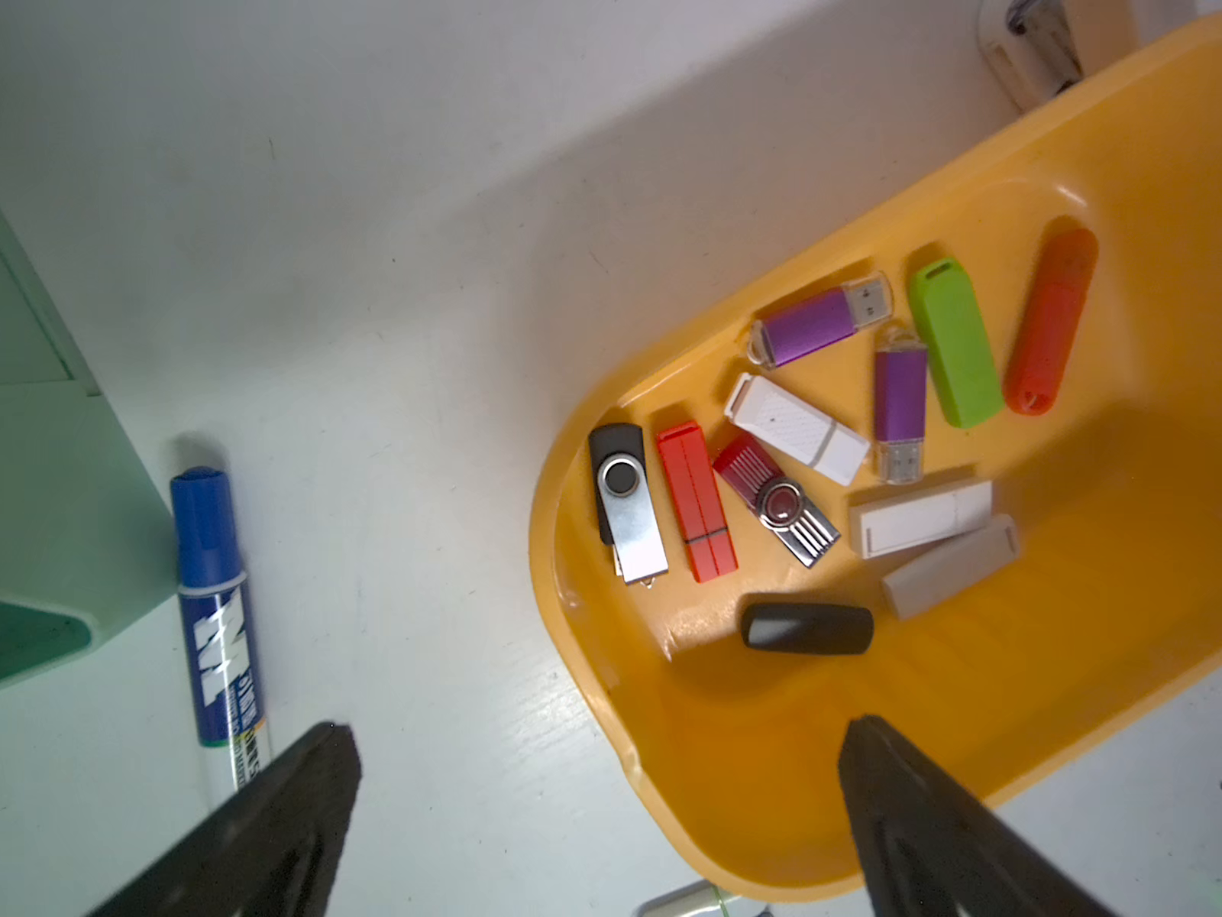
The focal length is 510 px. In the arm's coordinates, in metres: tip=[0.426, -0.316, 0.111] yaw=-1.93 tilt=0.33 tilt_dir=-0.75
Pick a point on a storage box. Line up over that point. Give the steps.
Storage box: pixel (1188, 159)
Where the gripper would land: (589, 646)
Gap right in the image ≈ 0.179 m
Gap up in the image ≈ 0.120 m
Image right, in the arm's axes = (cos(yaw), sin(yaw)) = (cos(-1.93), sin(-1.93)) = (-0.352, -0.936)
Image up, in the arm's axes = (-sin(yaw), cos(yaw)) = (0.936, -0.352)
Move = gap right · image right + gap up · image up = 0.179 · (-0.352, -0.936) + 0.120 · (0.936, -0.352) = (0.049, -0.210) m
Goal = tip + move = (0.426, -0.316) + (0.049, -0.210) = (0.475, -0.526) m
Distance to move = √(0.049² + (-0.210)²) = 0.216 m
Lined up before the move (within 0.02 m)? 0.216 ≥ 0.02, so no
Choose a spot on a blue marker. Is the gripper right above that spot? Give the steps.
Blue marker: pixel (214, 589)
Where the gripper would land: (589, 646)
Gap right in the image ≈ -0.114 m
Gap up in the image ≈ 0.000 m
Image right, in the arm's axes = (cos(yaw), sin(yaw)) = (cos(-1.93), sin(-1.93)) = (-0.352, -0.936)
Image up, in the arm's axes = (-sin(yaw), cos(yaw)) = (0.936, -0.352)
Move = gap right · image right + gap up · image up = -0.114 · (-0.352, -0.936) + 0.000 · (0.936, -0.352) = (0.040, 0.107) m
Goal = tip + move = (0.426, -0.316) + (0.040, 0.107) = (0.466, -0.209) m
Distance to move = √(0.040² + 0.107²) = 0.114 m
Lined up (within 0.02 m)? 0.114 ≥ 0.02, so no
